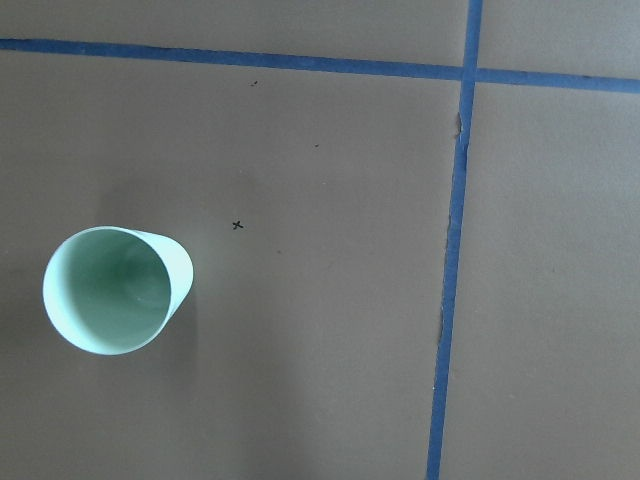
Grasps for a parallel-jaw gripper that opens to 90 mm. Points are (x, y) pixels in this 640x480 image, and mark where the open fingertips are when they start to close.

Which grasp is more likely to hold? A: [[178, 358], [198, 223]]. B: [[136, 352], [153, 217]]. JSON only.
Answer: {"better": "B", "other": "slips"}

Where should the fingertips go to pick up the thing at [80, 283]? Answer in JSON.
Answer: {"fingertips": [[99, 218], [155, 346]]}

